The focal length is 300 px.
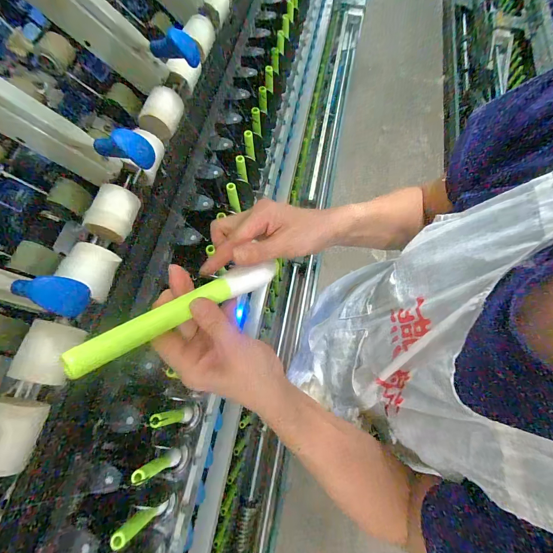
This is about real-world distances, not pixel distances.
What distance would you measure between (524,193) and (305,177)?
1.399 metres

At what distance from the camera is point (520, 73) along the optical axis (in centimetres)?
141.6

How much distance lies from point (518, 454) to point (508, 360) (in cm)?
5.7

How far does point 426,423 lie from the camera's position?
0.848 ft

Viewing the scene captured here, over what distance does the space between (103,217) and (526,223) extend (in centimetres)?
35.7

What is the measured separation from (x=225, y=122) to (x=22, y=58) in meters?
0.339

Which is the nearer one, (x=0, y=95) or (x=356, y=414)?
(x=0, y=95)

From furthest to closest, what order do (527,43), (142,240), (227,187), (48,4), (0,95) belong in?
(527,43)
(227,187)
(142,240)
(48,4)
(0,95)

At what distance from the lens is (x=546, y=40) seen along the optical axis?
133.2 centimetres

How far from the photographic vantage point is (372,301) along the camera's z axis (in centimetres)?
39.6

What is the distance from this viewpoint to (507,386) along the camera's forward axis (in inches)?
7.87

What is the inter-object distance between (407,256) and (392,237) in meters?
0.064

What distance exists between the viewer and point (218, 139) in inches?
22.77

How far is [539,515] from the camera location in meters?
0.167

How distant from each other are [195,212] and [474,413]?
1.564 feet

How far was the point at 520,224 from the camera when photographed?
8.64 inches

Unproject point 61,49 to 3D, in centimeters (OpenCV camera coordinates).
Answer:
(-22.8, -24.1, 31.1)

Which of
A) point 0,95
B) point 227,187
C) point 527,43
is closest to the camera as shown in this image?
point 0,95

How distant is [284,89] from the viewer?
900 mm

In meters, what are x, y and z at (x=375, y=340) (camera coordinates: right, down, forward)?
(0.124, 0.079, 0.377)

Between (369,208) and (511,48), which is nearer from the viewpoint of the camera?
(369,208)

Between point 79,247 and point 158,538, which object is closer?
point 79,247

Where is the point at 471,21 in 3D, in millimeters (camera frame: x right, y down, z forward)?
(1119, -1472, 1676)
